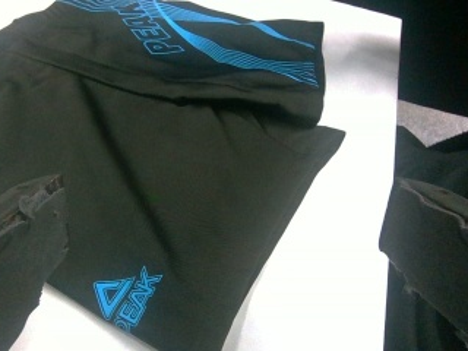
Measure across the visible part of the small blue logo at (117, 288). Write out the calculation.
Actual size ≈ 2.6 cm
Edges: (101, 280), (146, 303)
Size in the image = sqrt((146 - 101)^2 + (303 - 280)^2) = 51 px
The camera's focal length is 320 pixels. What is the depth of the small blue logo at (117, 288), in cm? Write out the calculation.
Distance = focal length * actual size / size in the image = 320 * 2.6 / 51 = 16.3 cm
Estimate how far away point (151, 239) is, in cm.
17.8
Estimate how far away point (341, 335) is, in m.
0.15
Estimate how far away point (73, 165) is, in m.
0.21
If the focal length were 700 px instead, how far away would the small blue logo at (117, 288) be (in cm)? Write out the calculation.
Distance = focal length * actual size / size in the image = 700 * 2.6 / 51 = 35.7 cm
